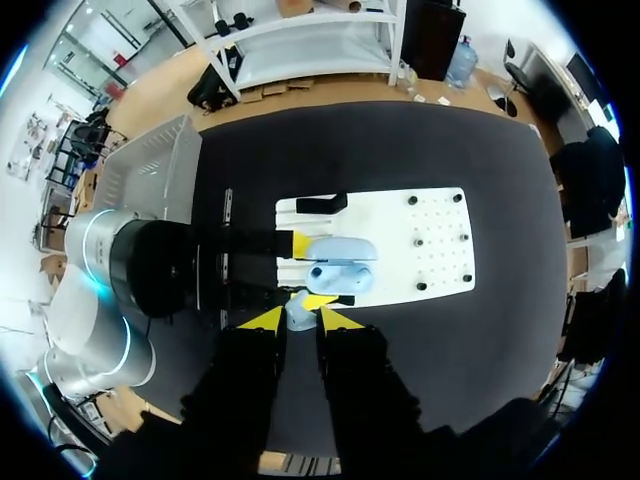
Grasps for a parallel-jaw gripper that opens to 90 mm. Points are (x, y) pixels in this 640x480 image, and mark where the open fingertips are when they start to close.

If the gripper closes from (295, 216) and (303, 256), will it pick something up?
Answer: No

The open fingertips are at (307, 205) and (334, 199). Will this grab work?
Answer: No

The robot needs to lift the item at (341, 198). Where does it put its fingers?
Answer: [[320, 193], [323, 222]]

